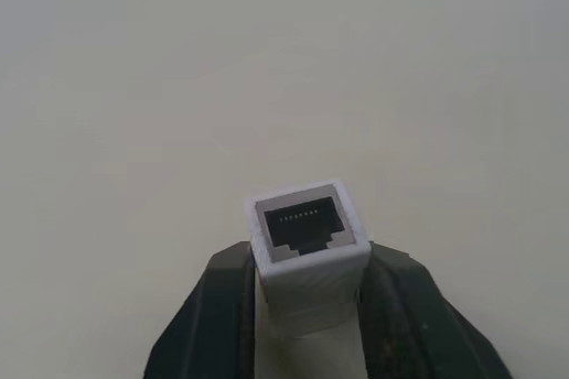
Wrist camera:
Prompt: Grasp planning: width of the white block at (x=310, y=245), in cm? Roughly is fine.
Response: around 2 cm

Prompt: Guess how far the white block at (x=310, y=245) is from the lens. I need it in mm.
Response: around 81 mm

